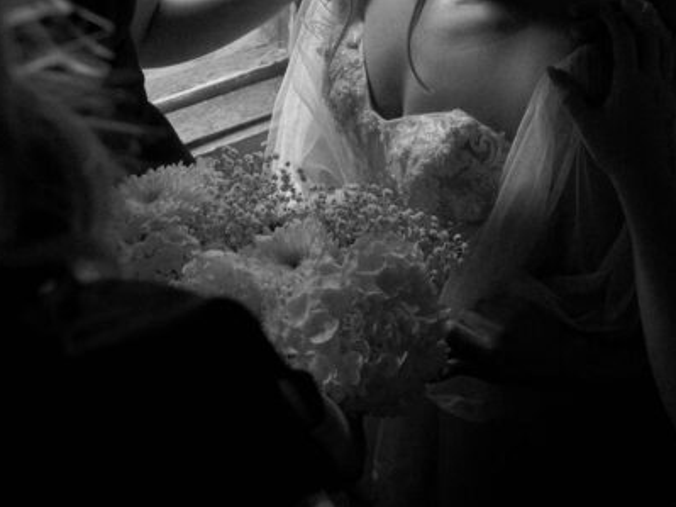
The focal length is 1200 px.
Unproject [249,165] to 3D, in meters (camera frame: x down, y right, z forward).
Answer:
(-0.09, -0.09, 1.26)

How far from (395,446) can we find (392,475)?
0.19 feet

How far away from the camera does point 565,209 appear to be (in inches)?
52.6

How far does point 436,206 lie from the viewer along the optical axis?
1317 mm

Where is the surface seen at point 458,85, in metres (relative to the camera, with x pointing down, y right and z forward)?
(-0.19, 0.14, 1.37)

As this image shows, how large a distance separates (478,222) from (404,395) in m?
0.29

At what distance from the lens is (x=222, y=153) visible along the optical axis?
1266 mm

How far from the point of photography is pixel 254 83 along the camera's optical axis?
6.54 ft

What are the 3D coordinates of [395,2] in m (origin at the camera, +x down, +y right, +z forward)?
(-0.31, 0.07, 1.47)

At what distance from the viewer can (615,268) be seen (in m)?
1.34

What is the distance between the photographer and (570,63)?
121cm

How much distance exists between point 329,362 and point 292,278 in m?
0.08

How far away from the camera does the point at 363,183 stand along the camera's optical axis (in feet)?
4.59

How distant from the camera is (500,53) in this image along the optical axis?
4.39 ft

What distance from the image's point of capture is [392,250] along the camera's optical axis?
110 cm
